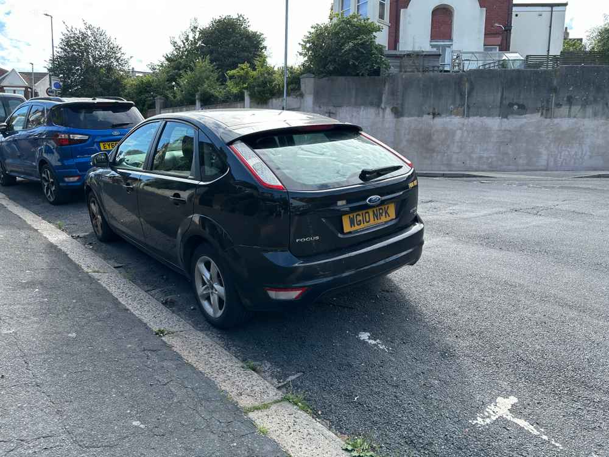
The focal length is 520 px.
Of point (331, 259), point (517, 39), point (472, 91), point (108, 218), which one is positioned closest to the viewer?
point (331, 259)

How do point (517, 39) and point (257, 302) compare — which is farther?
point (517, 39)

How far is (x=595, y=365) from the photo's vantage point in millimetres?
3416

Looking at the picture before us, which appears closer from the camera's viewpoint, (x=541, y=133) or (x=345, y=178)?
(x=345, y=178)

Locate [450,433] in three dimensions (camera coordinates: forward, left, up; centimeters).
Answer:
(276, -78, -109)

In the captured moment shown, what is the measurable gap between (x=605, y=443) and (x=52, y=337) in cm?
365

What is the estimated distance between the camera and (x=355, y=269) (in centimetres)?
381

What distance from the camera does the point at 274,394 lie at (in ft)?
10.3

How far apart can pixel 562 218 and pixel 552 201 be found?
212 centimetres

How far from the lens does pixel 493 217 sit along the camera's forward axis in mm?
8297

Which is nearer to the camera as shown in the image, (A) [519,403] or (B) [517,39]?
(A) [519,403]

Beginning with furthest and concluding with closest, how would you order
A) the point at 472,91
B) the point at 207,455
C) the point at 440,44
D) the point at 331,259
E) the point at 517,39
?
the point at 517,39 > the point at 440,44 > the point at 472,91 > the point at 331,259 > the point at 207,455

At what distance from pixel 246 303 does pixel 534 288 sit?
2801 mm

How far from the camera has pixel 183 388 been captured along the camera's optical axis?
10.5 feet

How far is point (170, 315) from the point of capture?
4.32 m

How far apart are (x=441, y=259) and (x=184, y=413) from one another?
3.64m

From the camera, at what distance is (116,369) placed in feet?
11.2

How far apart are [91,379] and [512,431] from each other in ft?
8.24

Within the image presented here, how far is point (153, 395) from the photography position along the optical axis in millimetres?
3121

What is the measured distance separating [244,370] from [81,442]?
3.53ft

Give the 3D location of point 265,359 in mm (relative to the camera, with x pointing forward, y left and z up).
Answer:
(3621, 274, -915)

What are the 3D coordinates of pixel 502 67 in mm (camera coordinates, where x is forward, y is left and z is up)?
(19859, -7557, 6160)

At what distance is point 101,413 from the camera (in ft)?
9.62
